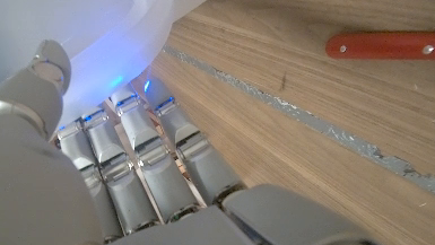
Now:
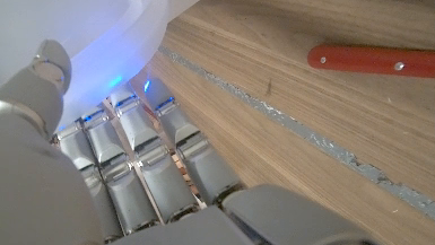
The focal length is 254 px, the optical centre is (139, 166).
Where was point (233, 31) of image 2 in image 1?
[244, 26]
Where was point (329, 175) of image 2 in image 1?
[349, 170]
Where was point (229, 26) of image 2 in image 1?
[241, 21]
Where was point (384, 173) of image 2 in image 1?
[411, 164]
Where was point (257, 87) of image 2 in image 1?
[270, 82]
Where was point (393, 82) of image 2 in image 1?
[421, 68]
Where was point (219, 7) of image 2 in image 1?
[230, 3]
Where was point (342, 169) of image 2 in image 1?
[364, 163]
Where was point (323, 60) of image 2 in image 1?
[343, 49]
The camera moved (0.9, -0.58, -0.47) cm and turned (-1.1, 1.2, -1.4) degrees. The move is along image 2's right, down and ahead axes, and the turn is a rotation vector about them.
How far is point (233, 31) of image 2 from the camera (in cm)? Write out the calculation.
Match in image 1: (244, 26)
Lens distortion: small, but non-square pixels can throw off triangulation
Depth: about 30.5 cm
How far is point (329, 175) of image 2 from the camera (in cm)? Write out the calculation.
Match in image 1: (349, 170)
Lens distortion: small
Corrected for the turn = (349, 170) rotated by (1.1, -1.2, 1.4) degrees = (340, 170)
Shift in x = 340 - 329 = 11 px
Pixels from centre = 340 - 139 = 201 px
Depth = (focal length * move right - pixels from centre * move ahead) / shift = (254 * 0.9 - 201 * (-0.47)) / 11 = (228.6 - (-94.47)) / 11 = 323.07 / 11 = 29.4 cm
